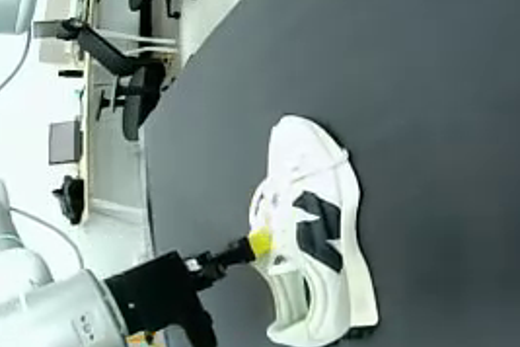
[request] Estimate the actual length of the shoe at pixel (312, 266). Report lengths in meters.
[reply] about 0.278 m
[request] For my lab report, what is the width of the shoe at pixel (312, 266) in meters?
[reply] about 0.105 m
